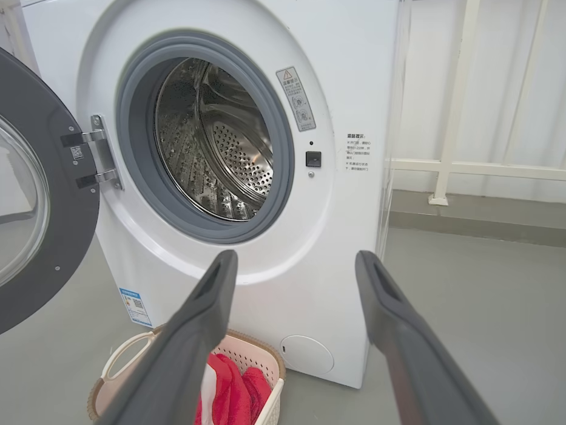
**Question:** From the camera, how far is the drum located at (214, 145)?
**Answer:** Roughly 86.7 centimetres

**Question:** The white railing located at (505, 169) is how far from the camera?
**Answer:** Roughly 106.5 centimetres

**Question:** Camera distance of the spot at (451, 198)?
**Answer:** Roughly 120.2 centimetres

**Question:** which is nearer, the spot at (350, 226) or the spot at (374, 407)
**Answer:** The spot at (350, 226)

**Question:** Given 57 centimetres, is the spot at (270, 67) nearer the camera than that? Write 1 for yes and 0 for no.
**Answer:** 1

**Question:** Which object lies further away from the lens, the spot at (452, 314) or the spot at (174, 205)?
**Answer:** The spot at (452, 314)

